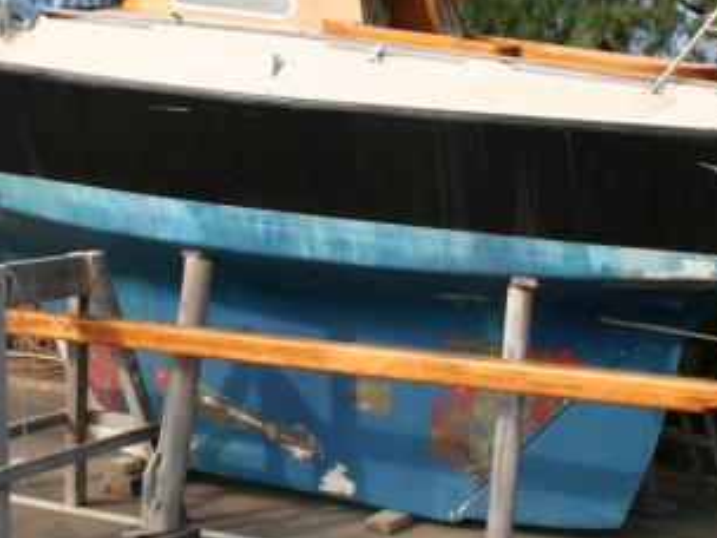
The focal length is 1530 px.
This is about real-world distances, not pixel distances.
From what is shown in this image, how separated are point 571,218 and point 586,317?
67cm

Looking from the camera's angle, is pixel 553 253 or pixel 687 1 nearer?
pixel 553 253

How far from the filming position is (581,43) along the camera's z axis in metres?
12.1

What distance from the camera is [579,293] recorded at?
685 cm

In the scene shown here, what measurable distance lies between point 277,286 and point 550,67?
1.94 m

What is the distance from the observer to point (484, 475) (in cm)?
734

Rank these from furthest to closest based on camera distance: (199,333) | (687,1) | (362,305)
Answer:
(687,1), (362,305), (199,333)

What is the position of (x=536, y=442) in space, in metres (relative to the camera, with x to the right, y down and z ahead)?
(0.82, 0.80, 7.19)

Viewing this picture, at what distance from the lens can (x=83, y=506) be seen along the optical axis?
7842 mm

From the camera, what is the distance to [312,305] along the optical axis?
7751 millimetres

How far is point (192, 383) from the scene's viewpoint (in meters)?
7.05

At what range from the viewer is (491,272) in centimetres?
686

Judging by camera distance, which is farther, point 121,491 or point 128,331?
point 121,491

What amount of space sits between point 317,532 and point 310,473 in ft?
1.37

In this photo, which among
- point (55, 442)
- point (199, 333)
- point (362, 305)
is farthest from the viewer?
point (55, 442)

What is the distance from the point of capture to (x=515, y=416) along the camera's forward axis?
6.40 metres

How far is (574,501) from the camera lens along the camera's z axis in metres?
7.22

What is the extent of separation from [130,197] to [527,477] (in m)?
2.39

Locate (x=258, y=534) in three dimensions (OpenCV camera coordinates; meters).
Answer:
(-0.48, 1.26, 7.40)

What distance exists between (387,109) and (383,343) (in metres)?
1.31

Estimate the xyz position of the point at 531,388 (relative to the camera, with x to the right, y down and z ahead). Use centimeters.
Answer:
(63, 43, 562)

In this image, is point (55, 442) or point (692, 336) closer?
point (692, 336)

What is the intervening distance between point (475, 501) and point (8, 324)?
2361mm
